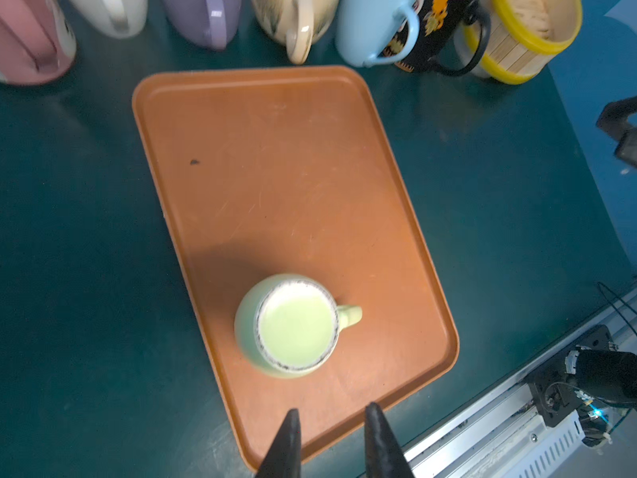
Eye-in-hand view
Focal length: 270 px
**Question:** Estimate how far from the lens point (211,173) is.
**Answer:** About 0.290 meters from the camera.

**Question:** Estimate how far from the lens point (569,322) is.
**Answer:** About 0.398 meters from the camera.

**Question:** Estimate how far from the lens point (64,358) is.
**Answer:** About 0.220 meters from the camera.

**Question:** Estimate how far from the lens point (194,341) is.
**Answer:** About 0.248 meters from the camera.

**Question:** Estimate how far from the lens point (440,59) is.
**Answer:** About 0.439 meters from the camera.

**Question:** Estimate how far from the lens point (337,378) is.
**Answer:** About 0.274 meters from the camera.

